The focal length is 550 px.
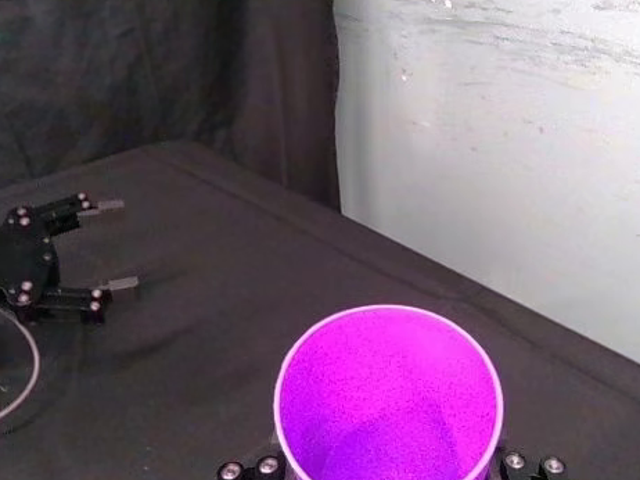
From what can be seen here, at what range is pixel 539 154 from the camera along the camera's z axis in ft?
2.25

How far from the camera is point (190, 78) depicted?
828mm

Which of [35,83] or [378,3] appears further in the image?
[378,3]

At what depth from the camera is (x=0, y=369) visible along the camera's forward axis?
44.1 centimetres

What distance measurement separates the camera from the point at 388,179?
3.118 feet

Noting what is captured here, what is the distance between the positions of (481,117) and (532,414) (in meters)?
0.48

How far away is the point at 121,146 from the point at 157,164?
0.273 feet

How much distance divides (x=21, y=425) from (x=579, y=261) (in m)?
0.64

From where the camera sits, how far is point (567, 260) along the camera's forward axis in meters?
0.71

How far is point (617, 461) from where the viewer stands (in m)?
0.32

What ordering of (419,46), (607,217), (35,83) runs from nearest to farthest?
(607,217) < (35,83) < (419,46)

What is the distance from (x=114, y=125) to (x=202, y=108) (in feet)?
0.44

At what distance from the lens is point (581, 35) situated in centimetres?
58.8

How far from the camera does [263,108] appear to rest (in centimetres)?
90.1

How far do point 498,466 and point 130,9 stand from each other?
0.76m

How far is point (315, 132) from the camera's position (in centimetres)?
87.5

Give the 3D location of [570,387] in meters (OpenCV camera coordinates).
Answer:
(0.176, 0.104, 0.371)

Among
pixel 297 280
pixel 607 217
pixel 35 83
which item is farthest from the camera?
pixel 35 83

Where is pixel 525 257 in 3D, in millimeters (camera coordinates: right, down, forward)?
(295, 25, 765)

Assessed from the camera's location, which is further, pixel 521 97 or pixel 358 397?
pixel 521 97

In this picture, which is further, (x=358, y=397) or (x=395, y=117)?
(x=395, y=117)

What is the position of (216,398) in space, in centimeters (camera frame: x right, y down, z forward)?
(-7.4, 11.5, 39.6)

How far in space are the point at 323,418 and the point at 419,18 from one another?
2.325 feet
